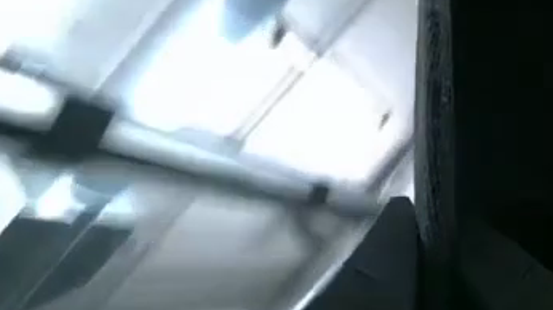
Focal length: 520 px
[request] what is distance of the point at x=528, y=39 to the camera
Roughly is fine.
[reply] That's 6 in.
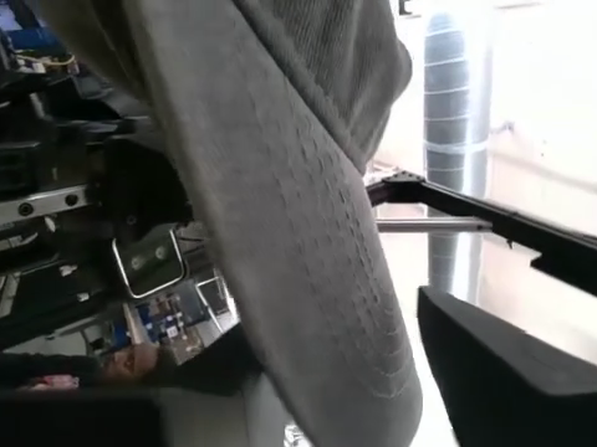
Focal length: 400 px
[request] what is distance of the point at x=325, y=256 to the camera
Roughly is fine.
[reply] That's 3 in.
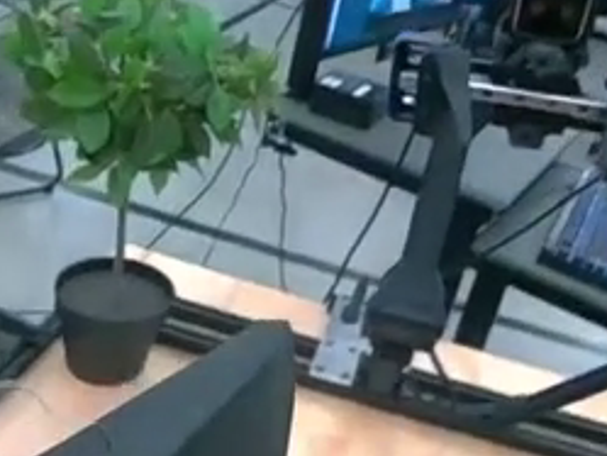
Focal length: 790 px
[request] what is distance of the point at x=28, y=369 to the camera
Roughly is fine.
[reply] That's 34 in.
